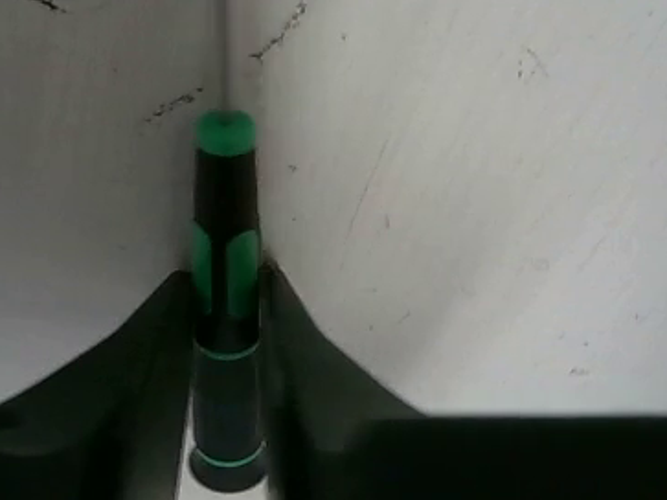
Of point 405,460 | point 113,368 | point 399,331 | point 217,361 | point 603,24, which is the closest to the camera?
point 405,460

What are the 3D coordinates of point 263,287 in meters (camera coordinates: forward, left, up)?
(0.125, 0.012, -0.006)

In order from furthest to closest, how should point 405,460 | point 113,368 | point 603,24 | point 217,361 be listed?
point 217,361, point 603,24, point 113,368, point 405,460

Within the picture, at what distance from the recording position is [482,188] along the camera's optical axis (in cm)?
13.2

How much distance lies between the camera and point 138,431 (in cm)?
7.3

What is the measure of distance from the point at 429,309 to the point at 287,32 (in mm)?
72

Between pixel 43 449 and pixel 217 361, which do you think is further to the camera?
pixel 217 361

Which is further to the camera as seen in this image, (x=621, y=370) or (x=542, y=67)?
(x=621, y=370)

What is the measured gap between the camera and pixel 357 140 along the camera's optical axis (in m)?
0.122

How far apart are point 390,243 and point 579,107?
41mm

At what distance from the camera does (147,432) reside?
80mm

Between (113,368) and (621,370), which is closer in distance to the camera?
(113,368)

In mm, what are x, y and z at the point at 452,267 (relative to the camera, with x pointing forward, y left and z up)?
(146, -23, -3)

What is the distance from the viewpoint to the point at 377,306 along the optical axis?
15.3 centimetres

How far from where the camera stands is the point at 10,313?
0.146m

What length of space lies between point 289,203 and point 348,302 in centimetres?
3.1

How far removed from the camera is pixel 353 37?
0.353 ft

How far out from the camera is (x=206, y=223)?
123 millimetres

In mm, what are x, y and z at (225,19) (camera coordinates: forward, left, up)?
(103, 16, 34)

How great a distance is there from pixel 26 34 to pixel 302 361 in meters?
0.063

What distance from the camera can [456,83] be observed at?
0.115 metres

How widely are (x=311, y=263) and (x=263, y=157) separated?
28mm
